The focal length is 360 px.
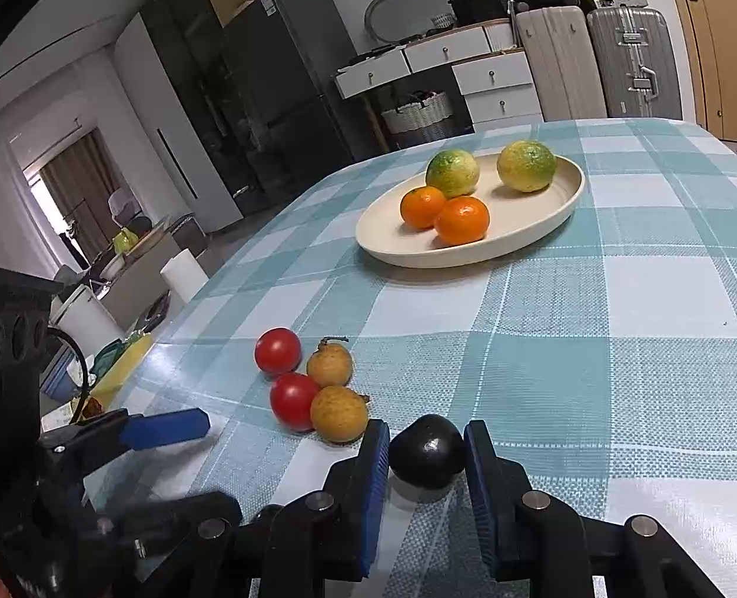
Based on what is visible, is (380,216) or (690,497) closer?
(690,497)

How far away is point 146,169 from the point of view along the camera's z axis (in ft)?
9.59

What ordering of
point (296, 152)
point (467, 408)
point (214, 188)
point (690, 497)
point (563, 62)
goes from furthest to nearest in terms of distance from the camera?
point (214, 188) → point (296, 152) → point (563, 62) → point (467, 408) → point (690, 497)

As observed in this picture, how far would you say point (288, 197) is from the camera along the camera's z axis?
2.67 meters

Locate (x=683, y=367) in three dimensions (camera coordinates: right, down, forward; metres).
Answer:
(0.143, 0.027, 0.116)

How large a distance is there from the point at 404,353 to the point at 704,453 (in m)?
0.17

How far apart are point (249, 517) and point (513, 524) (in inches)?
5.90

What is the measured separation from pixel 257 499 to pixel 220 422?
80 mm

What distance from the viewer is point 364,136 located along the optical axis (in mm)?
2096

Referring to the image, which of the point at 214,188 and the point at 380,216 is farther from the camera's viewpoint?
the point at 214,188

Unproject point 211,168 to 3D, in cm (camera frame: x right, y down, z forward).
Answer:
(-140.3, -116.8, 283.3)

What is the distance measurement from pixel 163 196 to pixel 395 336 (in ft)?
12.19

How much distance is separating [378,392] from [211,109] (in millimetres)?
3054

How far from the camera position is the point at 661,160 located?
27.6cm

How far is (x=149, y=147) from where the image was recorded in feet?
9.47

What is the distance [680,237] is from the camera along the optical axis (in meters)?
0.18

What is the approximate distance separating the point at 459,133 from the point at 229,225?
7.450 ft

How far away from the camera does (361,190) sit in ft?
1.67

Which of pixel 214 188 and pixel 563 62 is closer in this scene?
pixel 563 62

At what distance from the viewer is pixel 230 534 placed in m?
0.06

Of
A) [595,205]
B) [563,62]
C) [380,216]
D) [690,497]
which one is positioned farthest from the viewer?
[563,62]

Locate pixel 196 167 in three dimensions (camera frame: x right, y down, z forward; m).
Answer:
(-1.601, -1.225, 2.896)

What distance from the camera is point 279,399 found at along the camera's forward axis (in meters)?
0.18
